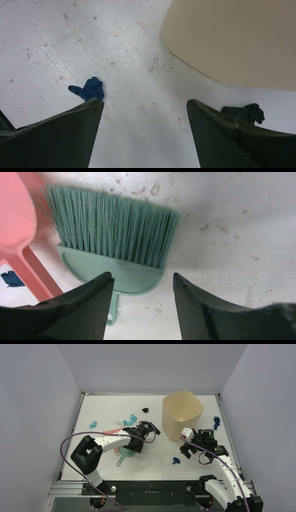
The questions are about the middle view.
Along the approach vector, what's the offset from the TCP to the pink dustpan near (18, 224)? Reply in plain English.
The approach-axis offset between the TCP and the pink dustpan near (18, 224) is 53 millimetres.
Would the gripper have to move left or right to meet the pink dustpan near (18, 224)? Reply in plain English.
The pink dustpan near (18, 224) is positioned to the gripper's left.
